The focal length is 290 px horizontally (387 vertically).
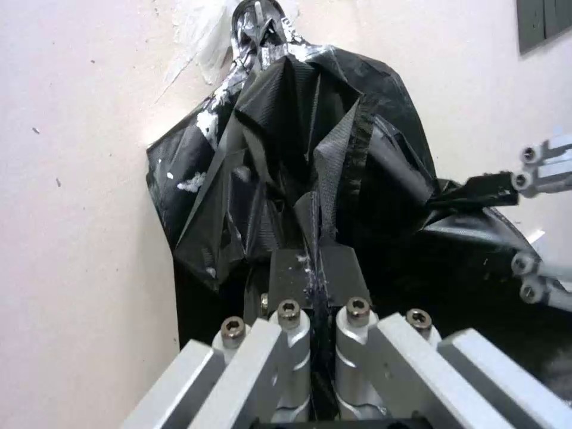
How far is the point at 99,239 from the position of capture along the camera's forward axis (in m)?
0.314

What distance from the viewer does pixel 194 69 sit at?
1.047 ft

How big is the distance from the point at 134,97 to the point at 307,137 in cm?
23.1

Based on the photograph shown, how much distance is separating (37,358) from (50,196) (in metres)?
0.135

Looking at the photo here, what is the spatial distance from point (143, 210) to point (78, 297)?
0.100 meters

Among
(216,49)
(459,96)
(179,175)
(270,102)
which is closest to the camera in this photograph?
(270,102)

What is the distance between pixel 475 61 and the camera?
0.476 meters

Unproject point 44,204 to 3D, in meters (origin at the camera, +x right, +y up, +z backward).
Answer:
(-0.244, 0.011, -0.292)

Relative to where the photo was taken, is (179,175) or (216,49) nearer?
(179,175)

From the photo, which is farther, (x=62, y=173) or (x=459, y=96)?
(x=459, y=96)

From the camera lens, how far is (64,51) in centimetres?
27.5

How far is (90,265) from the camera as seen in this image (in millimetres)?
315

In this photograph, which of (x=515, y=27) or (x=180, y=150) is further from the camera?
(x=515, y=27)

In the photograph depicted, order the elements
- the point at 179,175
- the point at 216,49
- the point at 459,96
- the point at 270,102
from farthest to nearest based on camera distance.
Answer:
the point at 459,96, the point at 216,49, the point at 179,175, the point at 270,102

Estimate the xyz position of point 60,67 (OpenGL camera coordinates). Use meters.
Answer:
(-0.217, 0.109, -0.276)

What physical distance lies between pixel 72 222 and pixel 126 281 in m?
0.071

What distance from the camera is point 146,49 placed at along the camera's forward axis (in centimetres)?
29.9

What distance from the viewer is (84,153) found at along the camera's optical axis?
297mm

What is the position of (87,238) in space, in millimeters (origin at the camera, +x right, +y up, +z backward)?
(-213, -16, -310)

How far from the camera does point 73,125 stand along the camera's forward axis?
0.290m

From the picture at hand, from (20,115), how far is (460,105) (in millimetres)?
576

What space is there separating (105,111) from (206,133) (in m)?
0.113

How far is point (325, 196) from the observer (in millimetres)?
149
